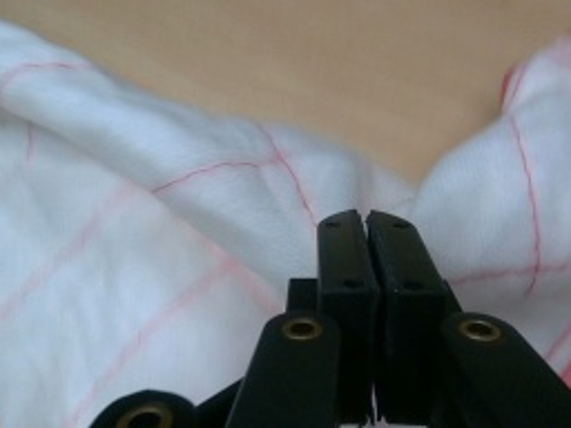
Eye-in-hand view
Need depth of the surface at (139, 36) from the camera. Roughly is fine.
22 centimetres.

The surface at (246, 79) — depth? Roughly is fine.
Roughly 20 centimetres.

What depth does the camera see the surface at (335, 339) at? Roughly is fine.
Close to 7 centimetres.

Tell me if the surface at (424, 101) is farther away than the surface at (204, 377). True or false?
True

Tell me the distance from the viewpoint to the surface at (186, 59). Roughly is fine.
The surface at (186, 59) sits about 21 centimetres away.

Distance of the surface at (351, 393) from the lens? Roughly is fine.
About 8 centimetres from the camera.

